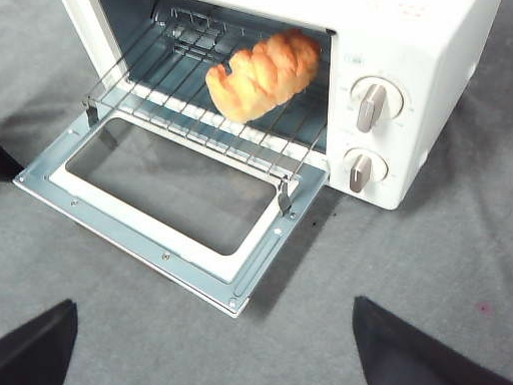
Is the oven @ (427, 25) right of the gripper or left of it?
a: left b: right
b
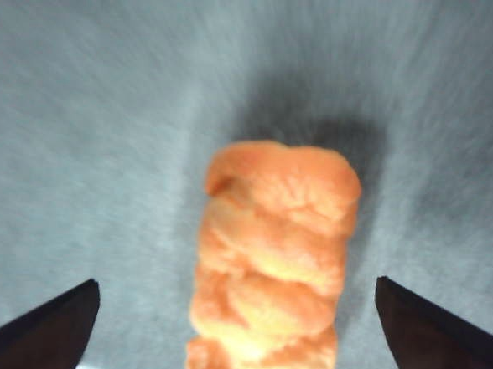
Is the golden-orange bread right of the gripper or left of it?
a: right b: left
a
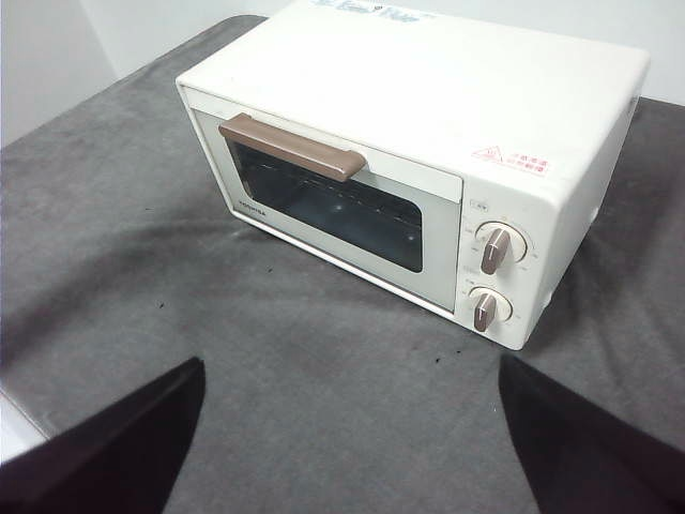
Is the oven @ (429, 150) right of the gripper or left of it?
a: left b: right
b
